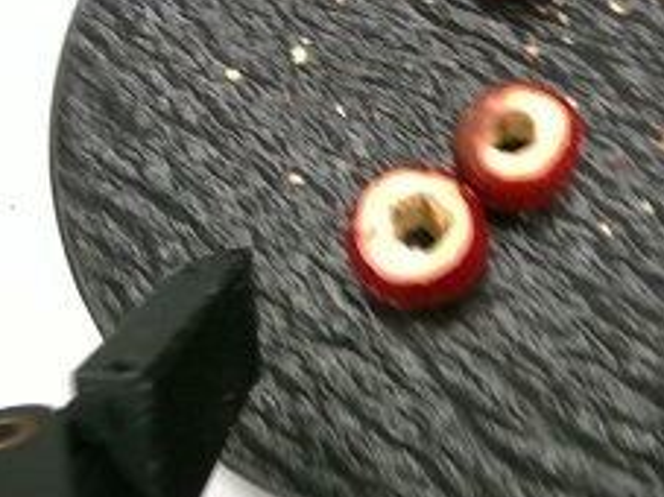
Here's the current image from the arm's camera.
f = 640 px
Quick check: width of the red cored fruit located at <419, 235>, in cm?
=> roughly 2.8 centimetres
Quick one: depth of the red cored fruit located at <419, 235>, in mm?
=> roughly 136 millimetres
